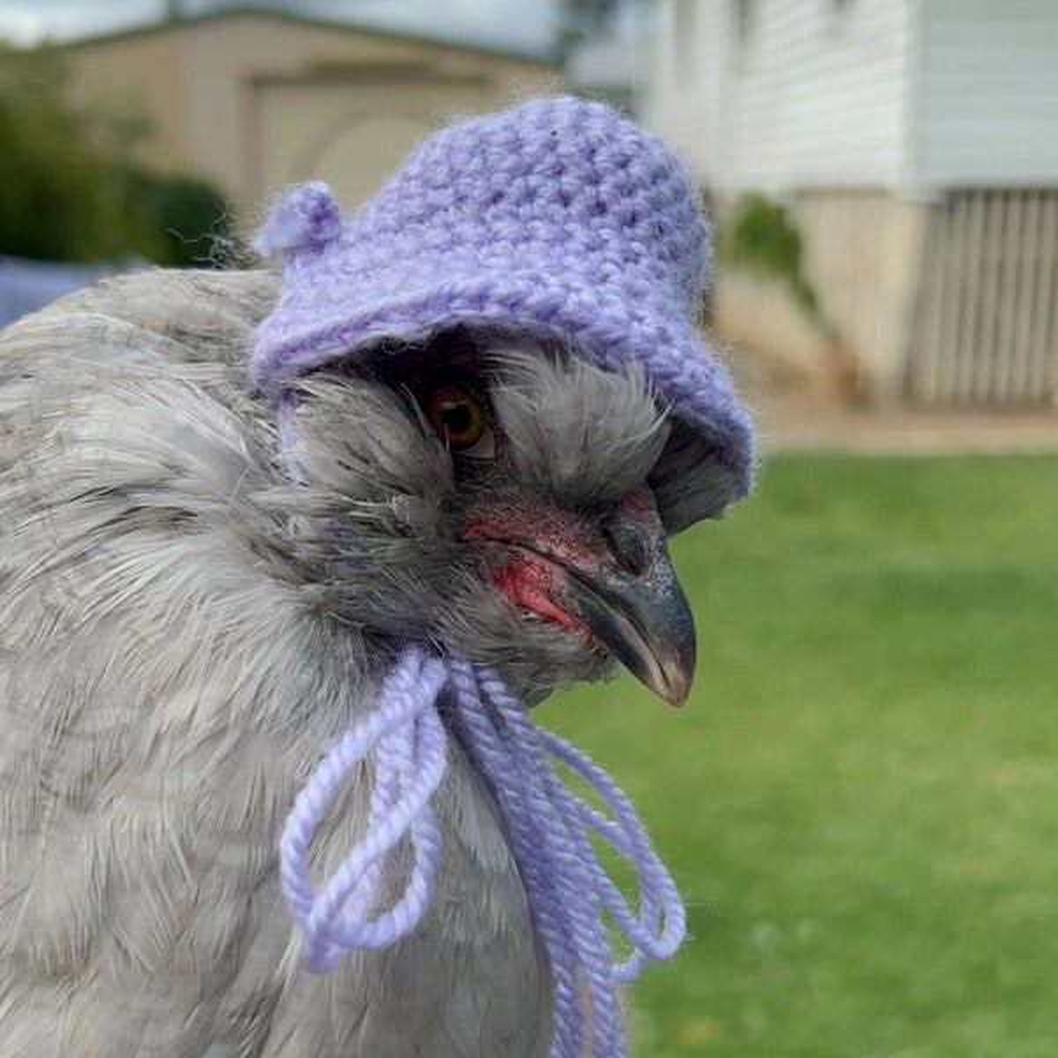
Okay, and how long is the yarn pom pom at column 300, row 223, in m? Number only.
0.015
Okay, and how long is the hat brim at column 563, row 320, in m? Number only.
0.074
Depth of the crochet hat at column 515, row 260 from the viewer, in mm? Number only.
339
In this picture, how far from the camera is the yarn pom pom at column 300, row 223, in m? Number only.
0.366
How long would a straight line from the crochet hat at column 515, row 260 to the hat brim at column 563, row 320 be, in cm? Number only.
1.3
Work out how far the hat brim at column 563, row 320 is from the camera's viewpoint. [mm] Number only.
334
